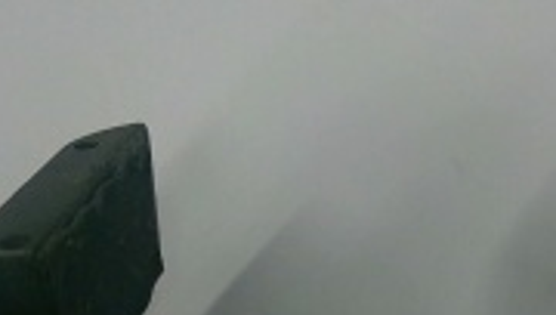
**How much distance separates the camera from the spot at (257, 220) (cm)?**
Approximately 12.1 centimeters.

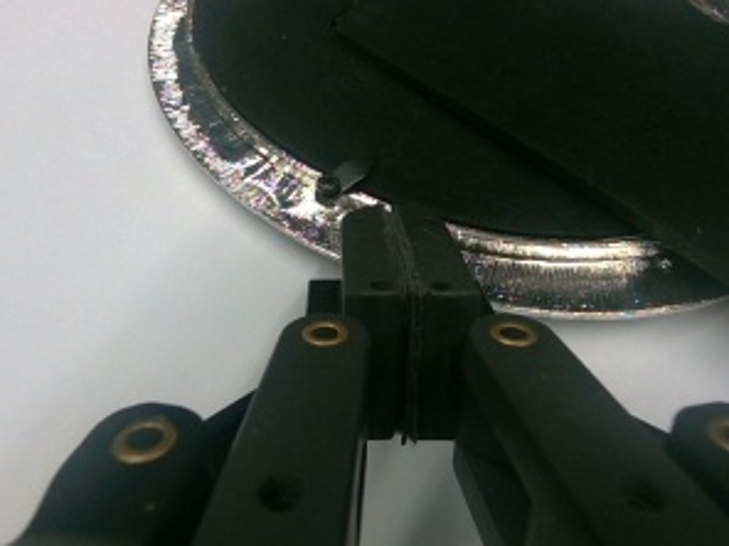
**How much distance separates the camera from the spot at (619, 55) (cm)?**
Approximately 12.1 centimeters.

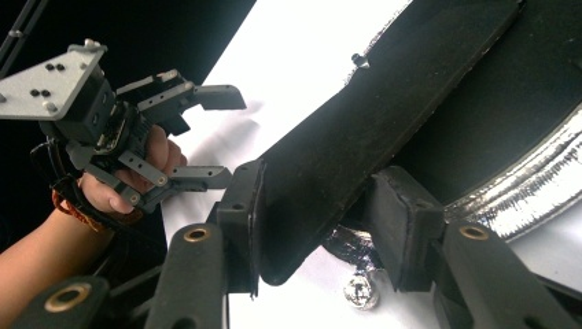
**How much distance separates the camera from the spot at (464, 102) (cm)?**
Approximately 9.9 centimeters.

